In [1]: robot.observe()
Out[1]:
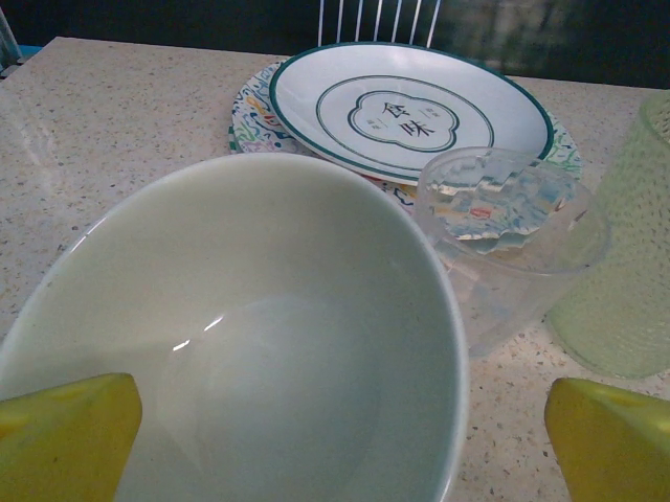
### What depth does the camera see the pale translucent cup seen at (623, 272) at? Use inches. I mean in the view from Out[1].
about 6.7 in

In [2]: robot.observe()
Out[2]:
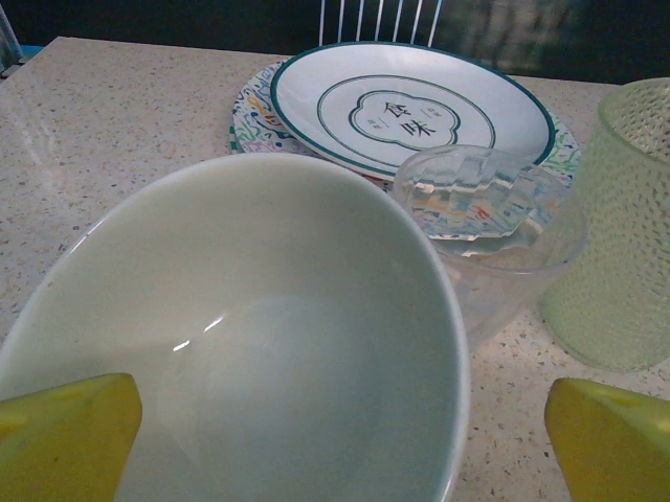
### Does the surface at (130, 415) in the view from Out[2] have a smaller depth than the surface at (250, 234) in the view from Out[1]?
yes

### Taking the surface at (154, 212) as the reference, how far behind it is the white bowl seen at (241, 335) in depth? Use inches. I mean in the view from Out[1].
about 0.8 in

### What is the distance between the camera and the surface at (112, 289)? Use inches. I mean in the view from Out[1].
about 4.3 in

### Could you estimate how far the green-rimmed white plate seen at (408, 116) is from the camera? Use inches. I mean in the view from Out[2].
about 12.2 in

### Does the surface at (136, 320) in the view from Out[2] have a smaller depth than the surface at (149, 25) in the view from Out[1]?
yes

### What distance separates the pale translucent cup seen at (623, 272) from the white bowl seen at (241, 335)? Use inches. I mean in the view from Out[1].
about 6.2 in

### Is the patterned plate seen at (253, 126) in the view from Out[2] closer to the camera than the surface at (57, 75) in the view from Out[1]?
yes

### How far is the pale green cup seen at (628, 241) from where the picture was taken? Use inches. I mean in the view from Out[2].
about 6.1 in

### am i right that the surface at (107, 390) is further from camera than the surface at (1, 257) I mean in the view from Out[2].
no

